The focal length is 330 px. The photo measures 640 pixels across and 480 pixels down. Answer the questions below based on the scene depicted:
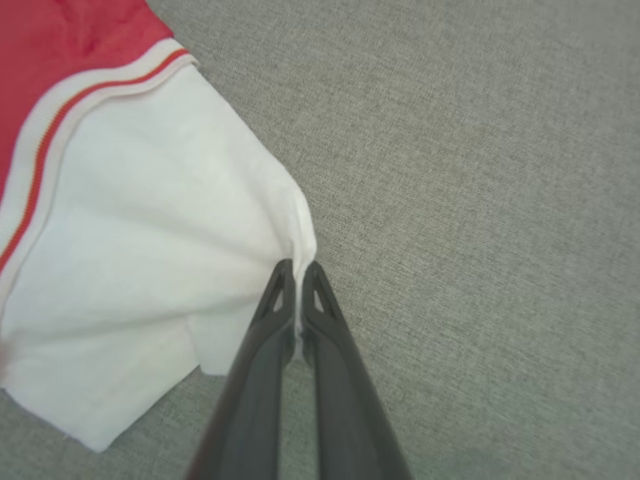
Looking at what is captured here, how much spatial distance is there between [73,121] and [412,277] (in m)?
0.15

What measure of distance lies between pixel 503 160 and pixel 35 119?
0.643 ft

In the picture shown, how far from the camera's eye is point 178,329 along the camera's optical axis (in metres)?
0.12

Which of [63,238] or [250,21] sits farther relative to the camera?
[250,21]

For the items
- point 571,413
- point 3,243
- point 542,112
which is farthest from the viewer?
point 542,112

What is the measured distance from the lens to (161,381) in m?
0.11

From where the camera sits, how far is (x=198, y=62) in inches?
5.46

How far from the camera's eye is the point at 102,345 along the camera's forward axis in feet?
0.37

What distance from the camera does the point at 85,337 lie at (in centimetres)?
11.0

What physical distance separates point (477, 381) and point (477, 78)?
13.2 cm

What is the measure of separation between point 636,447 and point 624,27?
0.21m

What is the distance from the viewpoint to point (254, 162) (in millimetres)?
124

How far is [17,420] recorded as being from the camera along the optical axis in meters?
0.11

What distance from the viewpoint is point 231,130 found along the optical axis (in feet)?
0.42

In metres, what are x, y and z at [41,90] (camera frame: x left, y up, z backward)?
(0.115, 0.062, -0.120)

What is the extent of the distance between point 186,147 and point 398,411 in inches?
5.06

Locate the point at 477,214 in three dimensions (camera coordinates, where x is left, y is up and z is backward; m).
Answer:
(-0.064, 0.011, -0.141)

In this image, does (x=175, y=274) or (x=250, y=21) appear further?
(x=250, y=21)

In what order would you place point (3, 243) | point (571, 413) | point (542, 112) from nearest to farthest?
1. point (3, 243)
2. point (571, 413)
3. point (542, 112)

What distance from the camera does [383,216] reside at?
0.443ft

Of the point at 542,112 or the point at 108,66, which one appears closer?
the point at 108,66

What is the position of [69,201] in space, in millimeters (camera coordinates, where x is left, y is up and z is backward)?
(97, 15, -116)

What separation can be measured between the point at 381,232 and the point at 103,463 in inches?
5.34
